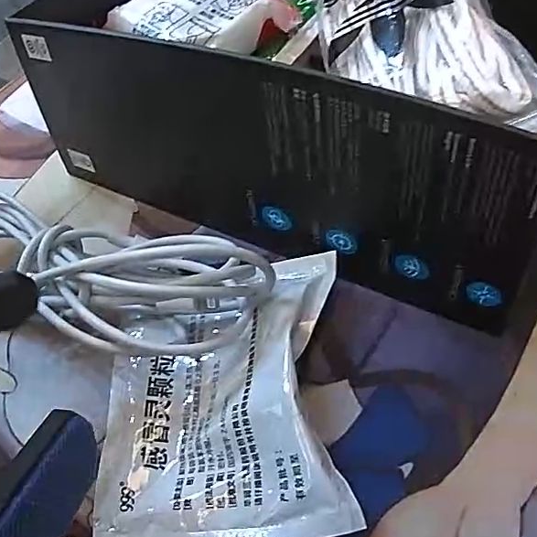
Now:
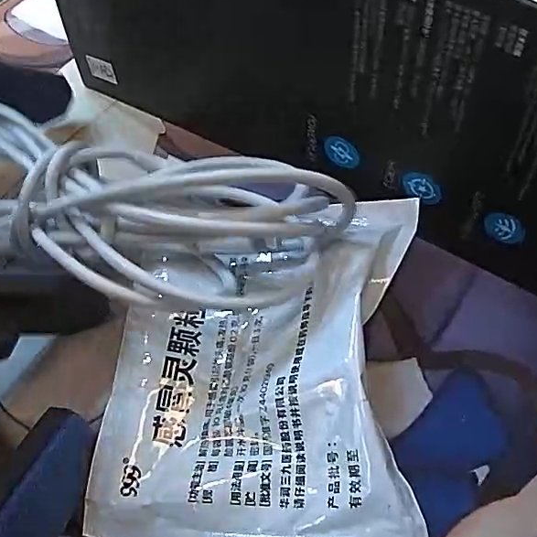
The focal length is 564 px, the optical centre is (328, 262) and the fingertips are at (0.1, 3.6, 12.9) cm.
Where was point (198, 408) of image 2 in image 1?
[175, 437]
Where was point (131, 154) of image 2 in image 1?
[105, 233]
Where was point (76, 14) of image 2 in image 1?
[55, 115]
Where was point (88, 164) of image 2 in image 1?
[72, 242]
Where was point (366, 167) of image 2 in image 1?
[297, 228]
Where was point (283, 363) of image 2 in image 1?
[236, 394]
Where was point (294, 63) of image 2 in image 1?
[229, 151]
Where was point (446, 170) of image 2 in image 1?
[358, 225]
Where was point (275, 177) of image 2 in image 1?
[212, 250]
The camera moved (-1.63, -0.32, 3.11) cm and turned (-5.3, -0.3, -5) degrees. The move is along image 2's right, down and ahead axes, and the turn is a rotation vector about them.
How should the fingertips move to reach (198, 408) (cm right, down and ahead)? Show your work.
Same point in image 1: (175, 437)
Lens distortion: too large to triangulate
Depth by eye ≈ 11.5 cm
Right of the camera ≈ -2.8 cm
Down from the camera ≈ 3.1 cm
Offset = (right, down, depth) - fingertips = (-2.8, 3.1, 11.5) - (0.1, 3.6, 12.9) = (-2.9, -0.5, -1.4) cm
Would the fingertips close on that exact spot? maybe
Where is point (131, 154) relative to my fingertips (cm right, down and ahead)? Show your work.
Same point in image 1: (105, 233)
Lens distortion: too large to triangulate
Depth by eye ≈ 12.5 cm
Right of the camera ≈ -4.6 cm
Down from the camera ≈ -2.5 cm
Offset = (right, down, depth) - fingertips = (-4.6, -2.5, 12.5) - (0.1, 3.6, 12.9) = (-4.7, -6.1, -0.4) cm
Would the fingertips close on that exact spot? no
